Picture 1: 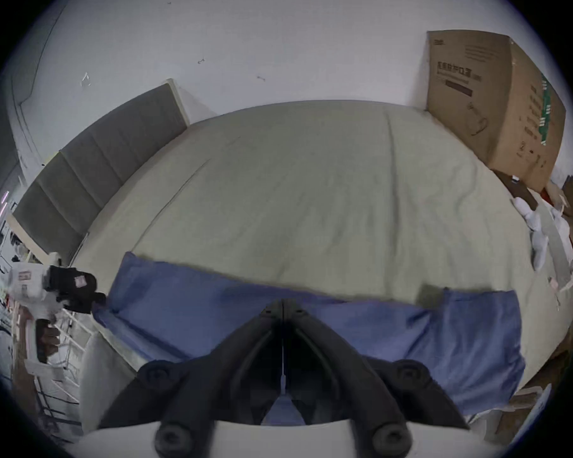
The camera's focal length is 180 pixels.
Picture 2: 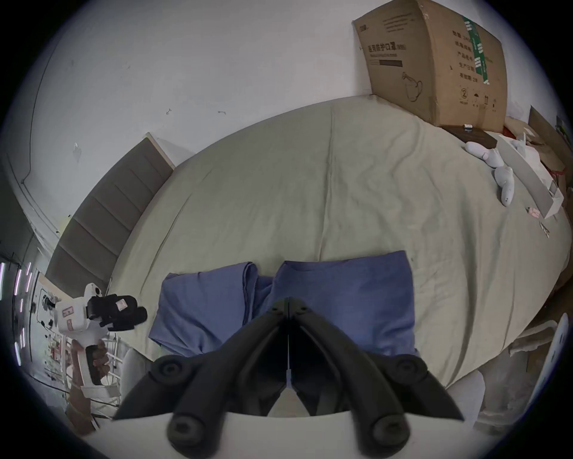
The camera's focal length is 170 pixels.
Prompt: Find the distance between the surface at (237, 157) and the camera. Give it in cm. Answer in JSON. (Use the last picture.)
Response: {"answer_cm": 60.4}

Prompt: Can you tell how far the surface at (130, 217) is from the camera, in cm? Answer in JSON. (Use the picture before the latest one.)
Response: {"answer_cm": 37.9}

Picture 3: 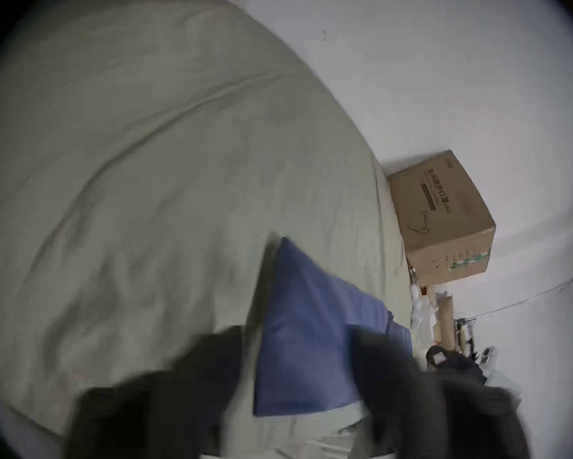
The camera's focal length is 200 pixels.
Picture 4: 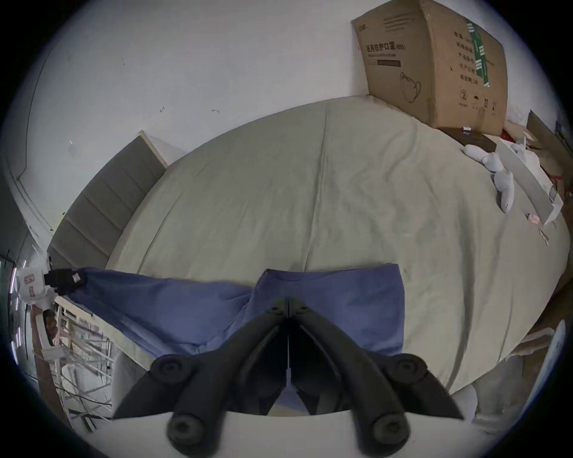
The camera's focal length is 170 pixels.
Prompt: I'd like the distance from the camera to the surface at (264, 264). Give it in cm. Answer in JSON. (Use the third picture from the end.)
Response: {"answer_cm": 26.2}

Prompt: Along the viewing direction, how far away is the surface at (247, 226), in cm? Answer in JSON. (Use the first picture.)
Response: {"answer_cm": 28.2}

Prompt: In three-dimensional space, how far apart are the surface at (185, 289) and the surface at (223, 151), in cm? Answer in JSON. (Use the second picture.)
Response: {"answer_cm": 69.0}

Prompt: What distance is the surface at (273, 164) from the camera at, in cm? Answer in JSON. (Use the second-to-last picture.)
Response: {"answer_cm": 23.8}

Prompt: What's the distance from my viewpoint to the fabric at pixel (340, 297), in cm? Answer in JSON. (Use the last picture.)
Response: {"answer_cm": 15.6}

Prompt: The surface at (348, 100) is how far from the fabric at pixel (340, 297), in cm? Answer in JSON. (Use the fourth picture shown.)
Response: {"answer_cm": 94.4}

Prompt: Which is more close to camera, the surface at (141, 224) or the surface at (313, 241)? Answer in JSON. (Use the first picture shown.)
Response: {"answer": "surface at (313, 241)"}

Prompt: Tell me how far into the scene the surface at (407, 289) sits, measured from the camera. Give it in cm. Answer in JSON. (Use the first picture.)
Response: {"answer_cm": 18.0}

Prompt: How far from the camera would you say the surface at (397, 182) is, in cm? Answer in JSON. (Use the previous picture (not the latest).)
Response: {"answer_cm": 112.2}

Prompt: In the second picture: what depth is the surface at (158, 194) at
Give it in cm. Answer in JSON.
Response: {"answer_cm": 80.7}

